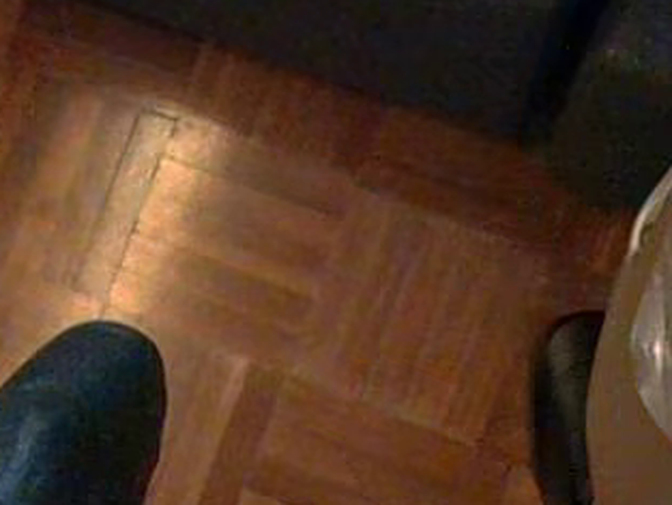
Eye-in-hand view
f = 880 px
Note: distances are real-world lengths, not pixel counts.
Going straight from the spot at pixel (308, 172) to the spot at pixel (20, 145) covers 19.9 centimetres.
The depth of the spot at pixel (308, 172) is 58.5 centimetres.
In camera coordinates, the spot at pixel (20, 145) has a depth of 61.4 centimetres.
